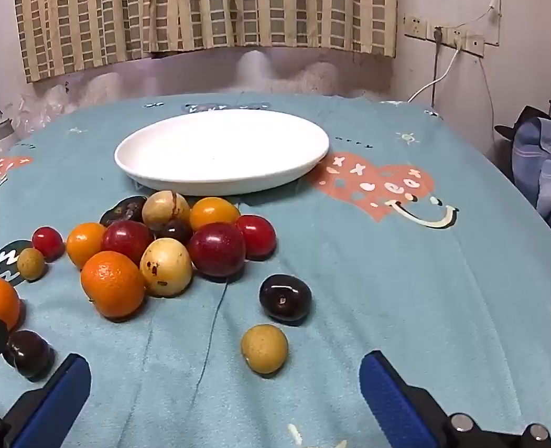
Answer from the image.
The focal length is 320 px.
[request] From where this photo was taken, how far away is point <483, 272>? Measure in mm. A rough figure will do. Just the number.
[reply] 227
[request] I need to know: is point <377, 438> nearer the camera than point <299, 202> is? Write 1 for yes and 0 for no.
[reply] 1
[request] How far into the scene is point <182, 162>, counting from the camera? Measure in mm. A rough figure will do. Just the number.
[reply] 381
[request] What distance separates point <416, 291> from the camera? Measure in mm. A rough figure will do. Just the number.
[reply] 211
[request] dist point <182, 162> to point <416, 291>? Measure in mm. A rough figure will do. Just the number.
[reply] 299
[request] Distance of point <377, 438> relative to point <338, 107>? Measure in mm. A rough figure will do. Just the number.
[reply] 585
[request] At what distance from the camera does point <265, 14> appear? Measure in mm. A rough figure will do. Just the number.
[reply] 896
[request] what's the real distance point <265, 14> to point <299, 202>
Measure in mm. A rough figure will do. Just the number.
[reply] 887
